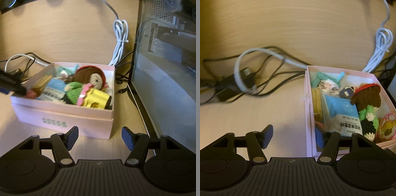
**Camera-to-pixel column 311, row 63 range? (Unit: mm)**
297 mm.

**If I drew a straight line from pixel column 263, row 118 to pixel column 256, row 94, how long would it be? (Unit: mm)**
74 mm.

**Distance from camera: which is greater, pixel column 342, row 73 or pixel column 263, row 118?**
Pixel column 342, row 73.

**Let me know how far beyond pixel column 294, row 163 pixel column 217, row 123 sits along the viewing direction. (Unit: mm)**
142 mm.

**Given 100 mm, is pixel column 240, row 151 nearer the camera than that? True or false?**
False.

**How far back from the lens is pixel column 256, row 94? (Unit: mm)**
266 mm.

